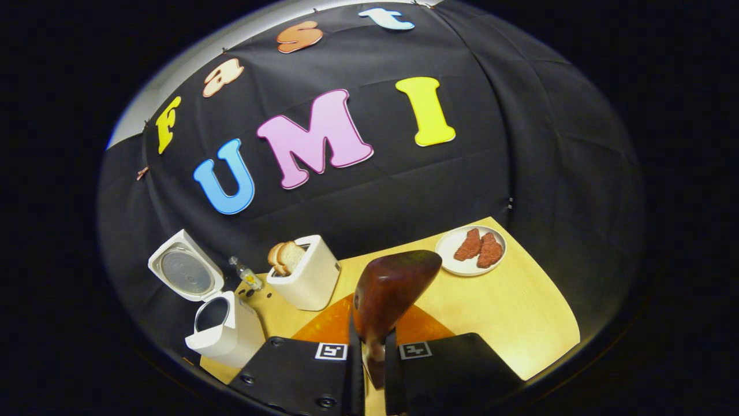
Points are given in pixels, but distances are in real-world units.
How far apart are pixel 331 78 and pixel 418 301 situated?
795mm

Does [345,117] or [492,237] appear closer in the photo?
[492,237]

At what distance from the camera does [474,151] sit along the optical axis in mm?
583

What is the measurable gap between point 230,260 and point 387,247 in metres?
0.645

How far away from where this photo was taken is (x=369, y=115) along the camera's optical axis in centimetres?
53.0

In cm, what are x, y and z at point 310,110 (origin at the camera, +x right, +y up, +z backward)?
(-19.9, 39.2, -50.7)

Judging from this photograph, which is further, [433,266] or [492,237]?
[492,237]

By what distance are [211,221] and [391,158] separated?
86.7 cm

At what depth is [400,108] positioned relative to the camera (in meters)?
0.519

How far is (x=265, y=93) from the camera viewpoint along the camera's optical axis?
45.4 cm

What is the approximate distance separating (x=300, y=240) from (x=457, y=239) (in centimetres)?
48.2

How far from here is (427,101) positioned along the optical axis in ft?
1.664

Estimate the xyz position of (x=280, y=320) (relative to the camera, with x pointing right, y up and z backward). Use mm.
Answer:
(-277, -375, -427)

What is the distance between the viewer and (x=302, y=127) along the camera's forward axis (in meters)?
0.533

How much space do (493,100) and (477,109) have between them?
123 mm

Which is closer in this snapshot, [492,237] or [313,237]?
[492,237]

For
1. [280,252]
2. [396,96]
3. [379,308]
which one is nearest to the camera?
[379,308]

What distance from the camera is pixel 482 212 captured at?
0.695m

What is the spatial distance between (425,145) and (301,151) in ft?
1.388

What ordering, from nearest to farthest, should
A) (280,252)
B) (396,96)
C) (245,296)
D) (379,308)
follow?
1. (379,308)
2. (280,252)
3. (396,96)
4. (245,296)

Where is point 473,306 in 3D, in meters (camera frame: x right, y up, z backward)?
(0.218, -0.223, -0.299)

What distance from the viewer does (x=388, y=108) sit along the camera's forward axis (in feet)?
1.707

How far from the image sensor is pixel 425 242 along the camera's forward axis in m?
0.571
